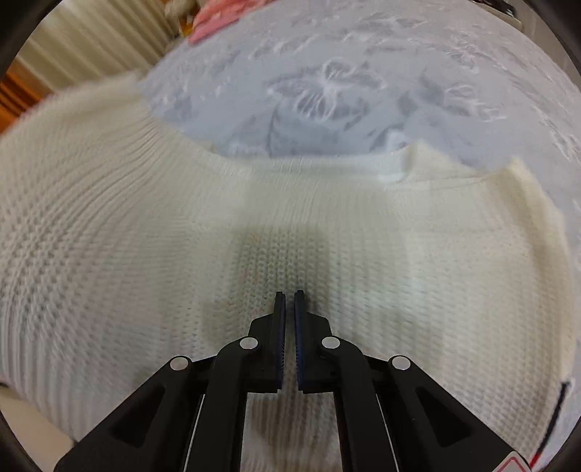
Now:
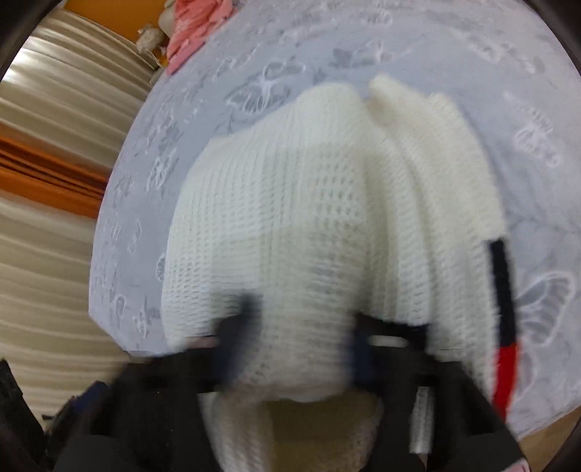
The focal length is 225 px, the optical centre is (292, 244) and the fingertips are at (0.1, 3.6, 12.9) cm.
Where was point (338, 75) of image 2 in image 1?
[432, 113]
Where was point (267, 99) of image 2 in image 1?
[333, 106]
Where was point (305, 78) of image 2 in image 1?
[388, 98]
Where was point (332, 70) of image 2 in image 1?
[422, 102]
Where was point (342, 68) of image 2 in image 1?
[435, 104]
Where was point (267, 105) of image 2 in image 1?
[333, 115]
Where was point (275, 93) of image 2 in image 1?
[344, 102]
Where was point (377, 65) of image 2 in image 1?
[476, 120]
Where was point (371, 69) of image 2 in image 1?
[470, 122]
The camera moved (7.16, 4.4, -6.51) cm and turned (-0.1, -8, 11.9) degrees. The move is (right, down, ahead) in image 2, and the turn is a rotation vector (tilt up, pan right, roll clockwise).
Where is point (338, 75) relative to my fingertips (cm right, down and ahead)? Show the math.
Same point in image 1: (432, 113)
Lens distortion: too large to triangulate
Depth ≈ 20.5 cm
Right of the camera ≈ 5.5 cm
Down from the camera ≈ -19.7 cm
Offset = (right, down, depth) − fingertips = (5.5, -19.7, 20.5) − (0.1, 3.6, 12.9) = (5.4, -23.3, 7.6) cm
Is that point where the fingertips would close? no
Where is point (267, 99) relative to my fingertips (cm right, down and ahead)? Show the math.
Same point in image 1: (333, 106)
Lens distortion: too large to triangulate
Depth ≈ 25.4 cm
Right of the camera ≈ -3.2 cm
Down from the camera ≈ -19.3 cm
Offset = (right, down, depth) − fingertips = (-3.2, -19.3, 25.4) − (0.1, 3.6, 12.9) = (-3.3, -22.9, 12.5) cm
Is that point where the fingertips would close? no
